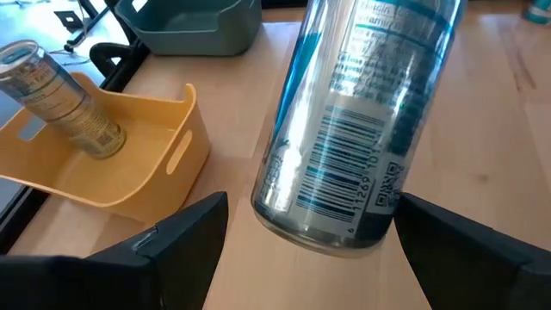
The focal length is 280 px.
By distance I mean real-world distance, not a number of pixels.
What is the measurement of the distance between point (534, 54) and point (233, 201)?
400 mm

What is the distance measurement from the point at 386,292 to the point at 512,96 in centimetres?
26.3

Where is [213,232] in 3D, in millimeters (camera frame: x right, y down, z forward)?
(-21, 25, 92)

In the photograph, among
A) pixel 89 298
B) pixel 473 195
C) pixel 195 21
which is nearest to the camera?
pixel 89 298

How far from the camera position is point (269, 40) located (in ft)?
1.440

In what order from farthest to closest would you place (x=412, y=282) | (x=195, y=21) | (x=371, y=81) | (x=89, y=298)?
(x=195, y=21) → (x=412, y=282) → (x=371, y=81) → (x=89, y=298)

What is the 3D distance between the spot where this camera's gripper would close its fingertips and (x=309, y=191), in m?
0.029

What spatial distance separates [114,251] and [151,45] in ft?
1.496

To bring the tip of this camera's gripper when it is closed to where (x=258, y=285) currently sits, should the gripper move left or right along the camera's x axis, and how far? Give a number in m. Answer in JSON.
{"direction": "left", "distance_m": 0.027}

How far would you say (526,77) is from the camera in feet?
1.045

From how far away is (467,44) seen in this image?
1.194 feet

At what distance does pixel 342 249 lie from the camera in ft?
0.273

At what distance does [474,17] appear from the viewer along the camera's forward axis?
391 millimetres

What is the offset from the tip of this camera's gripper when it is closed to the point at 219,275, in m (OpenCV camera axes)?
(-0.063, 0.088, 0.142)

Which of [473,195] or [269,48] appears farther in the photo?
[269,48]

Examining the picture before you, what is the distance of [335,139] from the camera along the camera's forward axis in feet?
0.264

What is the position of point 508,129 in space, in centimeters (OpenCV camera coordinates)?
(23.9, -2.9, 28.6)

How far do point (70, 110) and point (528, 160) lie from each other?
46.3cm

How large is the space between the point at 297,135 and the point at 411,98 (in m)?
0.035

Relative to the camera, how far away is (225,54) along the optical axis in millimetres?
424

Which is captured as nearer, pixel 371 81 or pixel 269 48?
pixel 371 81

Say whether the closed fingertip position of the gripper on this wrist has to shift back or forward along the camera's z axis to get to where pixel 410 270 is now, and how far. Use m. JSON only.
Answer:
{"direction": "forward", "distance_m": 0.120}

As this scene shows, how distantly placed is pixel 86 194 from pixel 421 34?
0.369m

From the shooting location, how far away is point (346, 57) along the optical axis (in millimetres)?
79

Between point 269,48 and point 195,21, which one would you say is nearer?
point 269,48

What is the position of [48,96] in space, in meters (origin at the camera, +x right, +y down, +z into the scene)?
(-0.224, -0.060, 0.269)

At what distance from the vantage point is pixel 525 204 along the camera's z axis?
24.3 centimetres
